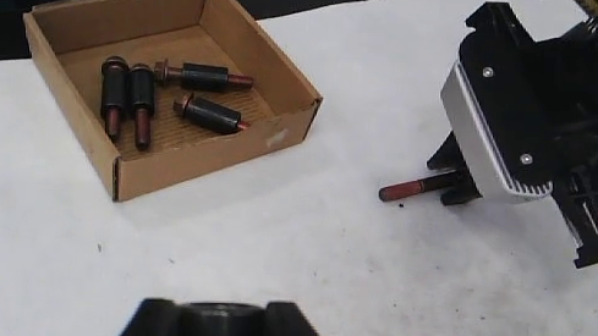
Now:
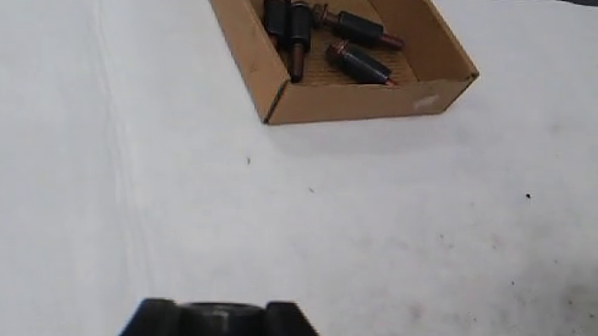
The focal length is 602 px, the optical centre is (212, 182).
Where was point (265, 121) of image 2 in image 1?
[116, 199]
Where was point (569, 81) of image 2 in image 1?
[431, 73]
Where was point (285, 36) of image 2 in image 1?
[126, 104]
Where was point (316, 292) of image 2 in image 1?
out of view
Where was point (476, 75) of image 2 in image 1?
[320, 99]
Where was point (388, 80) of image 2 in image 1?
[239, 123]
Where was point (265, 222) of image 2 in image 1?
[124, 311]
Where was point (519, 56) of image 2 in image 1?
[377, 61]
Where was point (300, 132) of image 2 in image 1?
[155, 201]
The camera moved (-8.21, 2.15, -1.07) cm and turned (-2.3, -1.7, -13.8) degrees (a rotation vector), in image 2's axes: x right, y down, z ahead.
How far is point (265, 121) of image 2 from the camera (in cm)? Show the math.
Match in image 1: (116, 199)
Lens distortion: small
Corrected for the turn = (116, 199) rotated by (2.3, 1.7, 13.8) degrees = (136, 154)
Disparity in x = 136 − 265 = -129 px
Pixels from centre = 136 − 212 = -76 px
Depth = (focal length × move right − pixels from centre × move ahead) / disparity = (602 × (-8.21) − (-76) × (-1.07)) / (-129) = (-4942.42 − 81.32) / (-129) = -5023.74 / (-129) = 38.9 cm
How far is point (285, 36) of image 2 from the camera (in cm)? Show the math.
Match in image 1: (126, 104)
Lens distortion: small
Corrected for the turn = (126, 104) rotated by (2.3, 1.7, 13.8) degrees = (168, 64)
Disparity in x = 168 − 285 = -117 px
Pixels from centre = 168 − 212 = -44 px
Depth = (focal length × move right − pixels from centre × move ahead) / disparity = (602 × (-8.21) − (-44) × (-1.07)) / (-117) = (-4942.42 − 47.08) / (-117) = -4989.5 / (-117) = 42.6 cm
